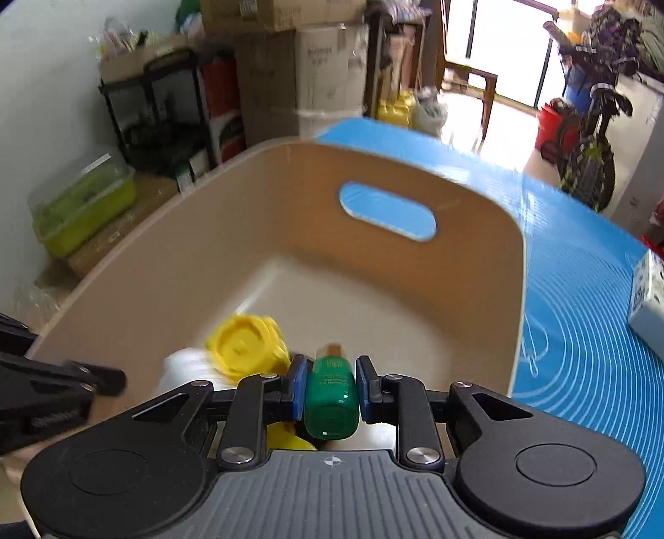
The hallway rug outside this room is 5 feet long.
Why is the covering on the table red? The table covering is actually blue, not red.
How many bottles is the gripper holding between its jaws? Just one.
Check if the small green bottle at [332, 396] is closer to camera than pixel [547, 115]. Yes.
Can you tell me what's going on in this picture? A black gripper is holding a small green bottle over a beige plastic bin on a blue-covered table, with boxes and a bicycle in the cluttered room behind.
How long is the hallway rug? The hallway rug is 5 feet long.
